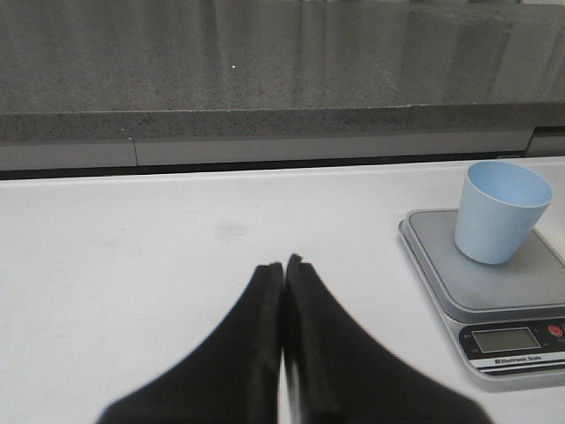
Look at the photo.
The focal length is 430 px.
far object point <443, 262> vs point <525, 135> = point <525, 135>
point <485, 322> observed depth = 39.4 centimetres
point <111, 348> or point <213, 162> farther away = point <213, 162>
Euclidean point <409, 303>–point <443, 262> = 5.3 centimetres
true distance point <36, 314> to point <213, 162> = 29.4 centimetres
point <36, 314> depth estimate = 40.6 centimetres
